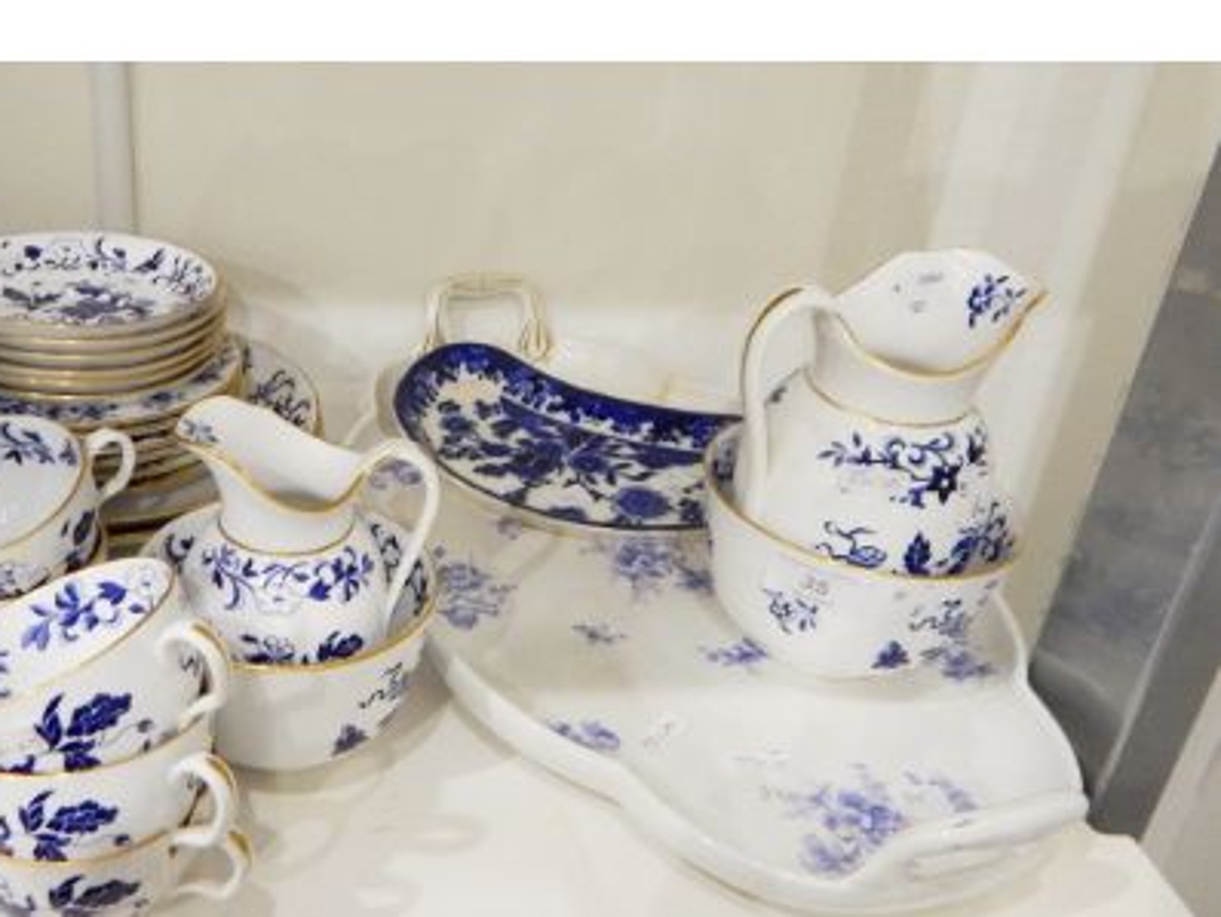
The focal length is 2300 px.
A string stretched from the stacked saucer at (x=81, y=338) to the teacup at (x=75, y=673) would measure 20.2 cm.
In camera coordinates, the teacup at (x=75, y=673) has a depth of 77.0 cm.
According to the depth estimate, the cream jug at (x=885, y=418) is 86.4 cm from the camera.
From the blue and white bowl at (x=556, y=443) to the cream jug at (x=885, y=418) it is 21.3 cm.
